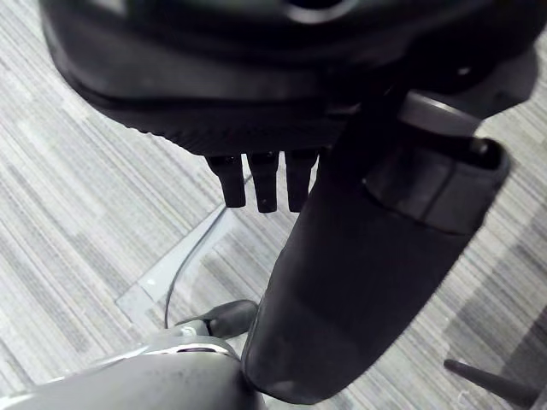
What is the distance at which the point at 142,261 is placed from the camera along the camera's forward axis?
0.61 metres

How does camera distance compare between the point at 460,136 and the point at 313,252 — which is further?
the point at 313,252

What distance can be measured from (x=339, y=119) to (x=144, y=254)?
25.96 inches

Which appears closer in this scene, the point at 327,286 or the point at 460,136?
the point at 460,136

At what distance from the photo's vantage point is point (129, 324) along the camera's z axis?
1.936ft

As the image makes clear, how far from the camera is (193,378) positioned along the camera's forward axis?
132 millimetres

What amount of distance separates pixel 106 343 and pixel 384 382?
0.62m

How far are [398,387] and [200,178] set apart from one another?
26.35 inches

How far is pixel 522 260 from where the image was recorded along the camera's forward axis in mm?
679

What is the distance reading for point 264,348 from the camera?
0.09 metres

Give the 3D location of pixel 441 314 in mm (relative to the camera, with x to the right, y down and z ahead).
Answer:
(370, 237, 624)

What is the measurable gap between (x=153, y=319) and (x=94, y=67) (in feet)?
2.17

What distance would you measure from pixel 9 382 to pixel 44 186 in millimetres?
442

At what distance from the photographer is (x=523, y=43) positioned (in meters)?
0.04

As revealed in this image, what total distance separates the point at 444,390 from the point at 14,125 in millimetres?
1217

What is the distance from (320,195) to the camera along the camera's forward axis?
62mm

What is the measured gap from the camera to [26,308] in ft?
1.89

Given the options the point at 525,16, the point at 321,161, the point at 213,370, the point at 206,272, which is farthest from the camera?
the point at 206,272

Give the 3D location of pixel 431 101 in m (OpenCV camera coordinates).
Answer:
(0.026, -0.021, 0.047)

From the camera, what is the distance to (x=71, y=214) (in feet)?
2.03

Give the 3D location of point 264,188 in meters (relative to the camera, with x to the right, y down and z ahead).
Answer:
(-0.013, -0.016, 0.153)

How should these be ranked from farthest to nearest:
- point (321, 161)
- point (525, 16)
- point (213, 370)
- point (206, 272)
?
point (206, 272) > point (213, 370) > point (321, 161) > point (525, 16)

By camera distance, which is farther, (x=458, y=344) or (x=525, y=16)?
(x=458, y=344)
